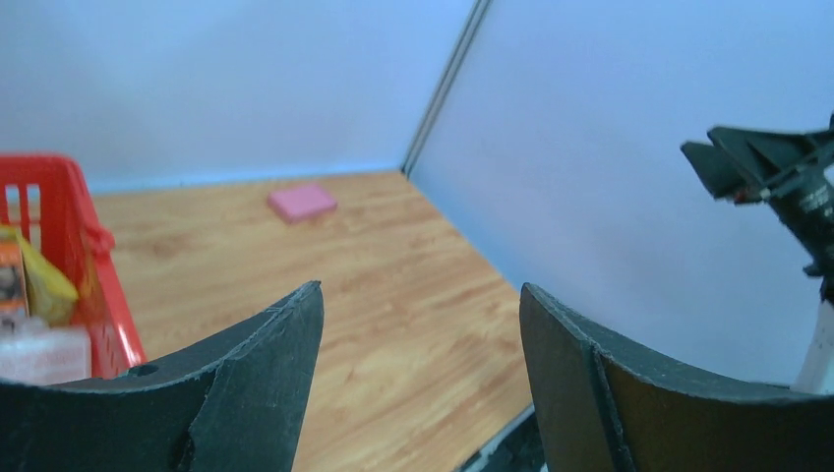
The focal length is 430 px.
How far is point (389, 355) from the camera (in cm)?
74.0
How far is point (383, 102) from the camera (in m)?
1.066
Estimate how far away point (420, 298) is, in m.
0.879
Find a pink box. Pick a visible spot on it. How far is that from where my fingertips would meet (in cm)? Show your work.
Where the fingertips would meet: at (420, 289), depth ≈ 14.9 cm
Pink box: at (299, 202), depth ≈ 92.5 cm
Ahead = object depth - fingertip depth = 92.5 - 14.9 = 77.6 cm
Right of the fingertips ≈ -27.1 cm
Down from the fingertips ≈ -10.0 cm
Total distance = sqrt(ahead^2 + right^2 + down^2) = sqrt(77.6^2 + (-27.1)^2 + (-10.0)^2) = 82.8 cm
